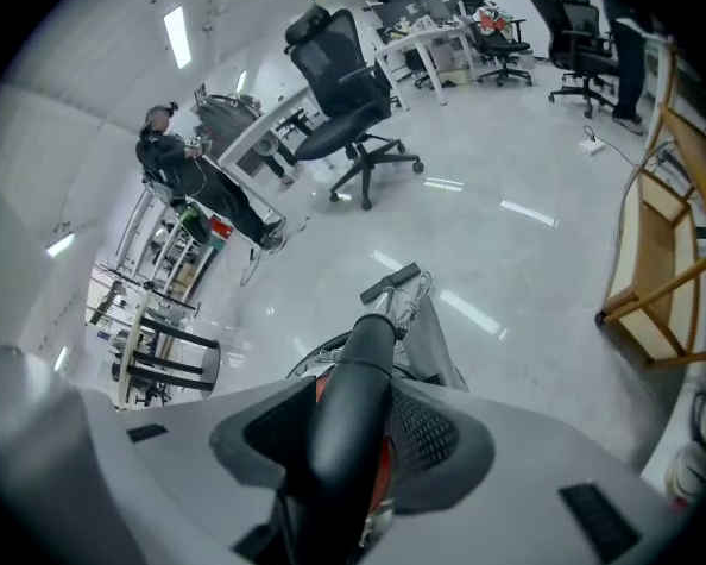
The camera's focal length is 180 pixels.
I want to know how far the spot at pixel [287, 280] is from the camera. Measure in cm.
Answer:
117.1 centimetres
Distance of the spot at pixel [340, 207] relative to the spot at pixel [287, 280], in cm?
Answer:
62.1 centimetres
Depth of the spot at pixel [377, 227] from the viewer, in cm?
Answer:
92.4 centimetres
